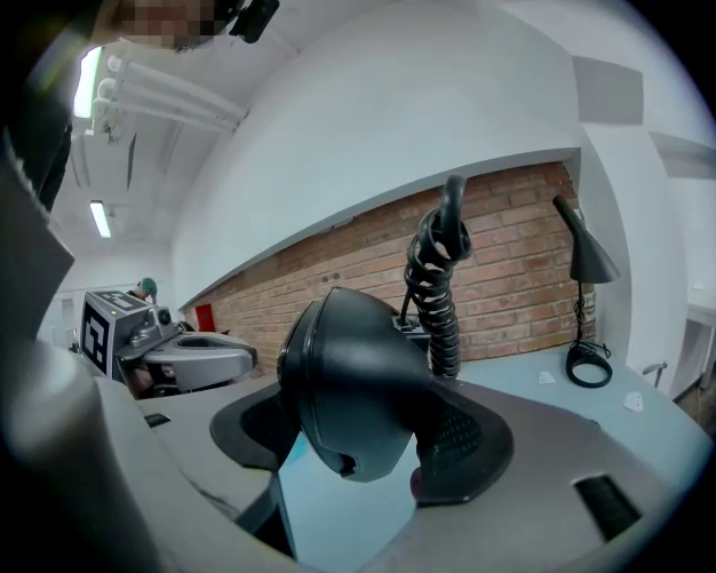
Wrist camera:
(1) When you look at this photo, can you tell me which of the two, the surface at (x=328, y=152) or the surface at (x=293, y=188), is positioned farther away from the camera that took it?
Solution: The surface at (x=293, y=188)
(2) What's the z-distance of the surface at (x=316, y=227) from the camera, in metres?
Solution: 0.699 meters
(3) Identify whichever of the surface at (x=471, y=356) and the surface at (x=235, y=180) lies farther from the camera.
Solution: The surface at (x=235, y=180)
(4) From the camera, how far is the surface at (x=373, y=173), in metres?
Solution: 0.522 meters
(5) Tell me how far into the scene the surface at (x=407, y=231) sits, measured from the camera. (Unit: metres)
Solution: 0.620 meters
